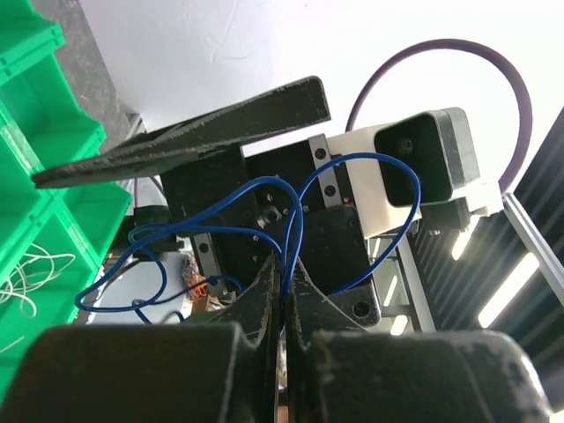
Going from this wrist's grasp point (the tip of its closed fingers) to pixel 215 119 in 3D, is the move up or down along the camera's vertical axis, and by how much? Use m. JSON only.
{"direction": "up", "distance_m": 0.059}

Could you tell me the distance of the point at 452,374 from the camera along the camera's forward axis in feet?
0.10

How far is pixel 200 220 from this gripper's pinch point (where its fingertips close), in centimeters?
6.2

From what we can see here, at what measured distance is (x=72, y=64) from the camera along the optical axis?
0.53 m

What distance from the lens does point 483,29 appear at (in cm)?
62.6

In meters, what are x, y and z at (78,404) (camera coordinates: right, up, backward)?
(-0.018, -0.016, -0.029)

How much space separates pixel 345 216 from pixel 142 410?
154 mm

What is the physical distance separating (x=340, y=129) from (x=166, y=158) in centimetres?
68.5

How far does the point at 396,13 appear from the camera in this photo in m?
0.61

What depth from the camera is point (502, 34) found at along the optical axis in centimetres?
63.4

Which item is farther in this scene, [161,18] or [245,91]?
[245,91]

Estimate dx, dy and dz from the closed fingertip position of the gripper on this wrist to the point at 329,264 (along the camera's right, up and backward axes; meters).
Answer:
(0.024, -0.008, -0.032)

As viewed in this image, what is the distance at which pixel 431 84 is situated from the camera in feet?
2.29

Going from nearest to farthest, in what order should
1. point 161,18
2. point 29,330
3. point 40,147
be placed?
1. point 29,330
2. point 40,147
3. point 161,18

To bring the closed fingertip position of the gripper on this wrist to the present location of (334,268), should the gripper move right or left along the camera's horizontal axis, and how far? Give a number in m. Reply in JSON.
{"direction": "right", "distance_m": 0.027}

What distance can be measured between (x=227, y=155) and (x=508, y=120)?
775 millimetres

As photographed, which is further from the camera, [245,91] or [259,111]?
[245,91]

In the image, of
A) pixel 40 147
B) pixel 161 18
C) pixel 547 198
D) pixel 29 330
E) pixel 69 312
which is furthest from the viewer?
pixel 547 198

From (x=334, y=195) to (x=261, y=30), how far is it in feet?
1.82

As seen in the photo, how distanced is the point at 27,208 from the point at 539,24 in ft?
2.75

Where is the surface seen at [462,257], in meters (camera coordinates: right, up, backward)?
(1.261, -0.328, -2.480)

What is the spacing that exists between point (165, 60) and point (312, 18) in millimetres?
288

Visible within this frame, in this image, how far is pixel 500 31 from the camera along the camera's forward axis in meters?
0.63

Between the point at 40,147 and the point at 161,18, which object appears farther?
the point at 161,18

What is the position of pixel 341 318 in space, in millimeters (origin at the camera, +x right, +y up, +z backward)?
(12, -24, -77)

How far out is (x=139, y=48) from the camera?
637 millimetres

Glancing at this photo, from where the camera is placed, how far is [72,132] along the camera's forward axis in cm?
43.8
